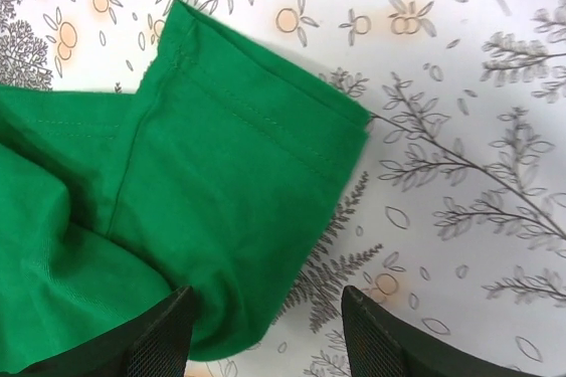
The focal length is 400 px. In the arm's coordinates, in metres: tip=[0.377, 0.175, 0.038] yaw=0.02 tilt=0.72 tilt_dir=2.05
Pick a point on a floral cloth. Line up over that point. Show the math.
Floral cloth: pixel (461, 226)
Spot straight below the gripper: (272, 289)
Offset right in the picture ~ 0.066 m
Offset up in the picture ~ 0.028 m
Picture right, in the arm's axes = (cos(yaw), sin(yaw)) = (cos(0.02), sin(0.02)) = (1.000, 0.020)
Picture up, in the arm's axes = (-sin(yaw), cos(yaw)) = (-0.020, 1.000)
Move = offset right * picture right + offset up * picture up = 0.066 * (1.000, 0.020) + 0.028 * (-0.020, 1.000) = (0.065, 0.029) m
Goal = tip + move = (0.377, 0.175) + (0.065, 0.029) = (0.442, 0.204) m
Length of the move = sqrt(0.065**2 + 0.029**2) = 0.071 m
Lined up to begin with (within 0.02 m)? 0.071 >= 0.02, so no
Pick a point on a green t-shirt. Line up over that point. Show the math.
Green t-shirt: pixel (97, 203)
Spot straight below the gripper: (272, 289)
Offset right in the picture ~ -0.095 m
Offset up in the picture ~ 0.028 m
Picture right, in the arm's axes = (cos(yaw), sin(yaw)) = (cos(0.02), sin(0.02)) = (1.000, 0.020)
Picture up, in the arm's axes = (-sin(yaw), cos(yaw)) = (-0.020, 1.000)
Move = offset right * picture right + offset up * picture up = -0.095 * (1.000, 0.020) + 0.028 * (-0.020, 1.000) = (-0.096, 0.026) m
Goal = tip + move = (0.377, 0.175) + (-0.096, 0.026) = (0.281, 0.201) m
Length of the move = sqrt((-0.096)**2 + 0.026**2) = 0.099 m
Lined up to begin with (within 0.02 m)? 0.099 >= 0.02, so no
